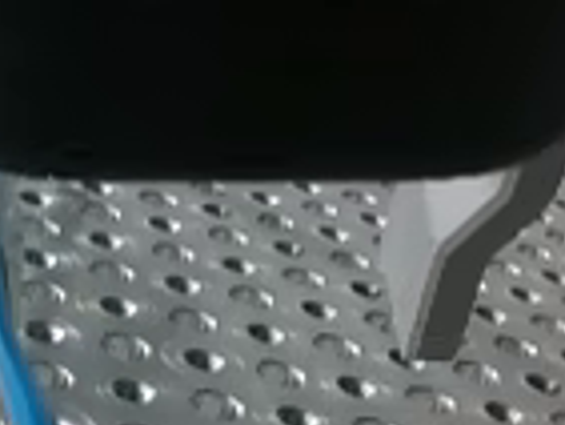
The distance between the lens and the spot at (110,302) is 21.9 cm.
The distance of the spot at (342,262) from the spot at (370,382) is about 5.3 cm.
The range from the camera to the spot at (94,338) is 20.3 cm.
